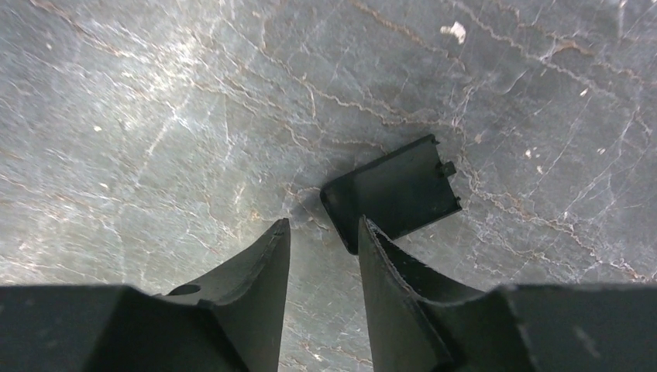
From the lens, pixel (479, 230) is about 16.7 cm away.
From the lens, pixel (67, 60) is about 13.3 cm away.
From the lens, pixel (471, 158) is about 15.3 cm away.
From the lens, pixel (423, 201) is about 15.8 cm away.
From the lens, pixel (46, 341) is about 3.1 cm away.
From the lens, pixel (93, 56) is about 13.3 cm away.
